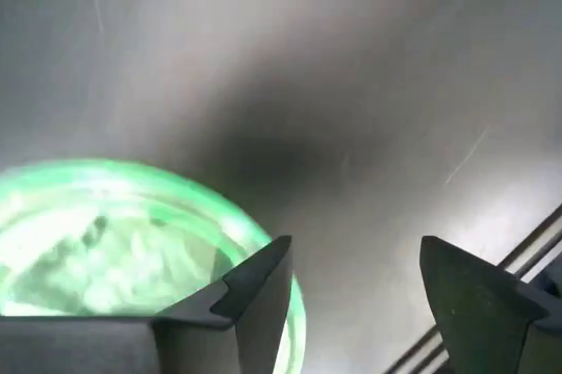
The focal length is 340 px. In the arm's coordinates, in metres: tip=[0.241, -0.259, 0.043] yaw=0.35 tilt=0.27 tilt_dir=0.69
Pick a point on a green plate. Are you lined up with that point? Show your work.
Green plate: pixel (93, 239)
Spot straight below the gripper: (315, 200)
Error right in the picture ~ -0.098 m
Error up in the picture ~ -0.010 m
Picture right, in the arm's axes = (cos(yaw), sin(yaw)) = (cos(0.35), sin(0.35)) = (0.939, 0.343)
Picture up, in the arm's axes = (-sin(yaw), cos(yaw)) = (-0.343, 0.939)
Move = error right * picture right + error up * picture up = -0.098 * (0.939, 0.343) + (-0.010) * (-0.343, 0.939) = (-0.089, -0.043) m
New position = tip + move = (0.241, -0.259) + (-0.089, -0.043) = (0.152, -0.302) m
Length of the move = sqrt((-0.089)**2 + (-0.043)**2) = 0.099 m
Lined up (within 0.02 m)? 0.099 >= 0.02, so no
